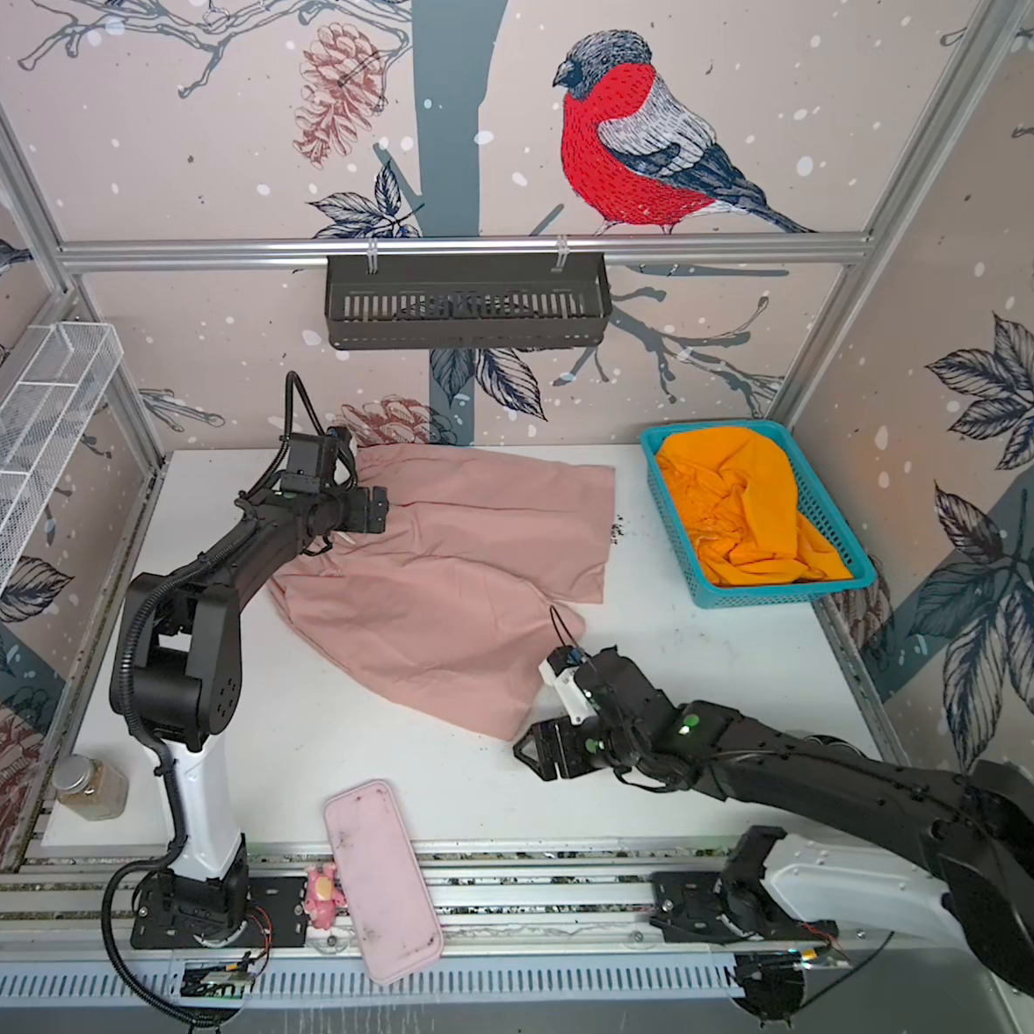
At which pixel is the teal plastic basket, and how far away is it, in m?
(747, 519), 1.019 m
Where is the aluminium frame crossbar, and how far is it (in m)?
(856, 252), 0.937 m
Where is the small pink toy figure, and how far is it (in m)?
(323, 900), 0.731 m
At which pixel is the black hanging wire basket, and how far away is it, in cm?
(374, 301), 95.2 cm
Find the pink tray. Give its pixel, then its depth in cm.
(390, 910), 72.3 cm
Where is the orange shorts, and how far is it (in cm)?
(736, 488), 105.4 cm
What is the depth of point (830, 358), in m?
1.064
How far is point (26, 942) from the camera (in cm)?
73.2
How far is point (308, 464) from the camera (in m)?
0.776
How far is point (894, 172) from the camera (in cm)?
87.0
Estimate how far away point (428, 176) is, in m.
0.886
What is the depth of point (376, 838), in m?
0.776
